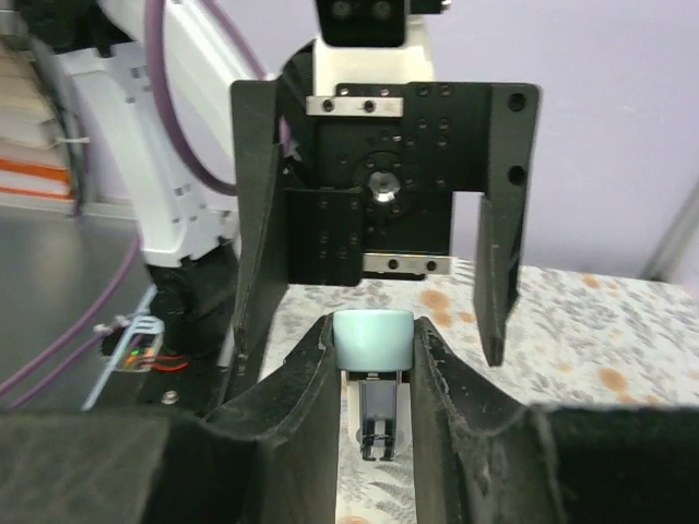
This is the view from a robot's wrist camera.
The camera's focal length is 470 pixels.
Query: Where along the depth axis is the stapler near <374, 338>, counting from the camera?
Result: 5 in
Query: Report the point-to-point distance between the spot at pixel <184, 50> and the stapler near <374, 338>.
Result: 12 in
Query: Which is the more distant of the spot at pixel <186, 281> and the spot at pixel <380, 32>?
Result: the spot at pixel <186, 281>
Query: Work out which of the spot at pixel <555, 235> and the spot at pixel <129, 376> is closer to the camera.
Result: the spot at pixel <129, 376>
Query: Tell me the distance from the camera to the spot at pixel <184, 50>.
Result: 13 in
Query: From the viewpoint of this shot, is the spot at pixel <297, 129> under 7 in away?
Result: no
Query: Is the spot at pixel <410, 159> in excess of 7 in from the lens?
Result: yes
